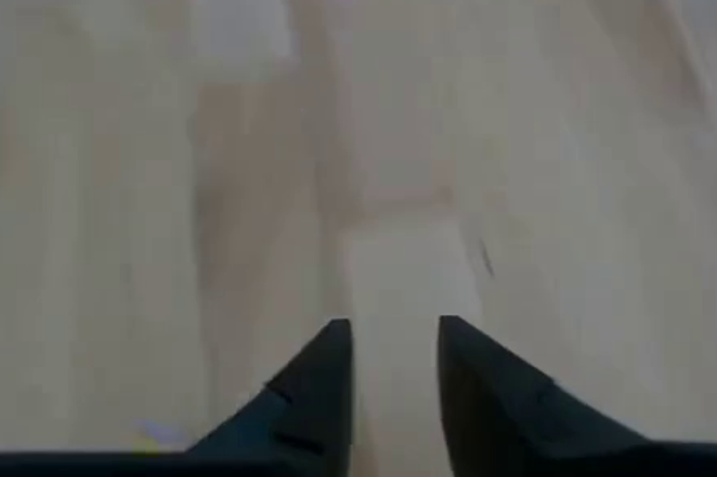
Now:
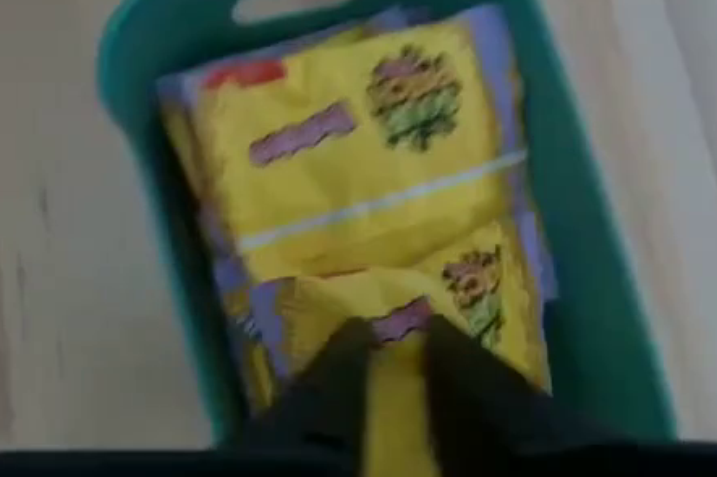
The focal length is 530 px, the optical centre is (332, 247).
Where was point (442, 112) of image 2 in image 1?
out of view
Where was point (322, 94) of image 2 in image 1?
out of view
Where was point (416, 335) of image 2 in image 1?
on the gripper
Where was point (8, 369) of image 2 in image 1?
[690, 75]
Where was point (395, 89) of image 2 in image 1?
out of view
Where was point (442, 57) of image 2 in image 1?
out of view
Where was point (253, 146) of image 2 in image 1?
out of view
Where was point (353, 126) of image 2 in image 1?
out of view
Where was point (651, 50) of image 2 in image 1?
out of view
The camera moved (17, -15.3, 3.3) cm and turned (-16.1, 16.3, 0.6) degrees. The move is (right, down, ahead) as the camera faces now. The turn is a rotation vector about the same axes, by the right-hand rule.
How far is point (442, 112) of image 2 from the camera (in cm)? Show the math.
In image 1: out of view, so can't triangulate
Estimated depth ≈ 12.9 cm
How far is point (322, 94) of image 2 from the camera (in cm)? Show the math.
In image 1: out of view, so can't triangulate
Estimated depth ≈ 12.5 cm
